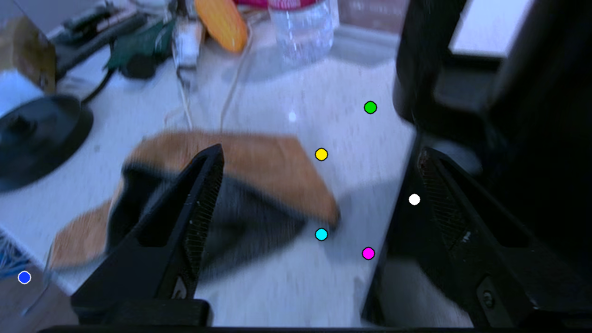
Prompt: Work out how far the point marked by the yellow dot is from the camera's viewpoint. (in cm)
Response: 25.3 centimeters

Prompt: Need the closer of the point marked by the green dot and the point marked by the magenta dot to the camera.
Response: the point marked by the magenta dot

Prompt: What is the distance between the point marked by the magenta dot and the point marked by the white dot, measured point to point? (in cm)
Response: 4.8 centimeters

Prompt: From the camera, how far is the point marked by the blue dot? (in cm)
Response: 139.5 centimeters

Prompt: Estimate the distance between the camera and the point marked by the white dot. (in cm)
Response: 20.1 centimeters

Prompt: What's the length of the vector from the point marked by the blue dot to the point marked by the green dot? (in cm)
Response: 183.7 centimeters

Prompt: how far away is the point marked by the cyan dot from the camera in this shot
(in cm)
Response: 20.5 centimeters

